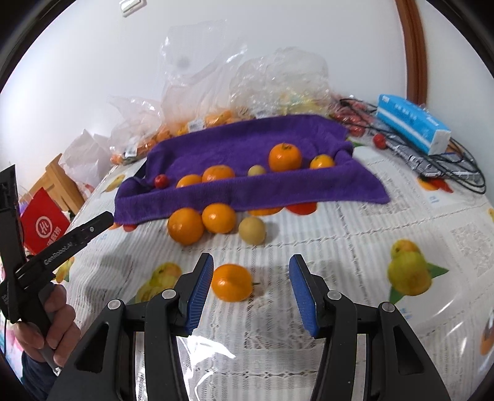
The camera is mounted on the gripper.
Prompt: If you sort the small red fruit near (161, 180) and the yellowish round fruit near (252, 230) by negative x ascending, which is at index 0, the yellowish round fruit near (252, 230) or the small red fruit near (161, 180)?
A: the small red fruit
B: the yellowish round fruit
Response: B

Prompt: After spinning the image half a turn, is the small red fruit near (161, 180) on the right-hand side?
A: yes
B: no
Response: A

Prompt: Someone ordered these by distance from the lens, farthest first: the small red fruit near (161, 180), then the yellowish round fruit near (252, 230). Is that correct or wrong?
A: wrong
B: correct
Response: B

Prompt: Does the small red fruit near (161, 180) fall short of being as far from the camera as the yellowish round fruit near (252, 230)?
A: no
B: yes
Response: A

